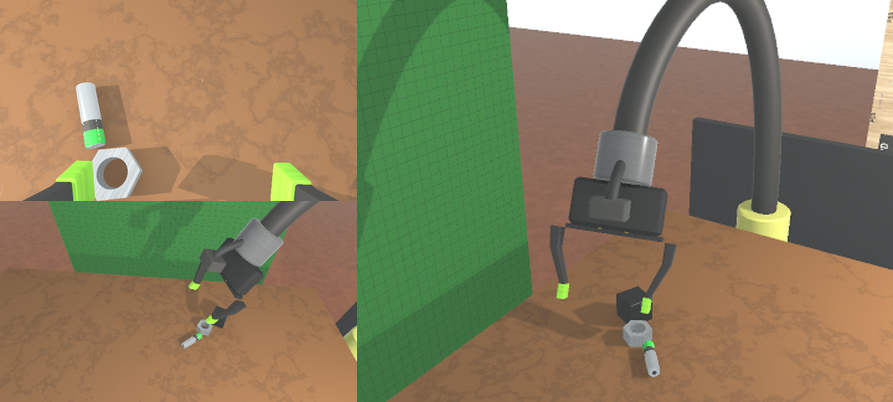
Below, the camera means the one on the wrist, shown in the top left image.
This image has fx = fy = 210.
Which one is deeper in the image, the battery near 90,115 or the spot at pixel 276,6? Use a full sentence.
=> From the camera's viewpoint, the farther of the spot at pixel 276,6 and the battery near 90,115 is the spot at pixel 276,6.
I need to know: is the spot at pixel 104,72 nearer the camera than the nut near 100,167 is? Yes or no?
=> No.
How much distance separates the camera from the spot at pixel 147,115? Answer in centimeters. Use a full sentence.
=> The range from the camera to the spot at pixel 147,115 is 16.9 cm.
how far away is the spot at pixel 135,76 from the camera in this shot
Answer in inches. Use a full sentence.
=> The spot at pixel 135,76 is at a depth of 7.1 in.
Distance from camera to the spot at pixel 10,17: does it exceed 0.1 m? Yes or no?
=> Yes.
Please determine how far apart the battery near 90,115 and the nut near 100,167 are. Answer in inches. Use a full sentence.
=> A string stretched from the battery near 90,115 to the nut near 100,167 would measure 1.5 in.
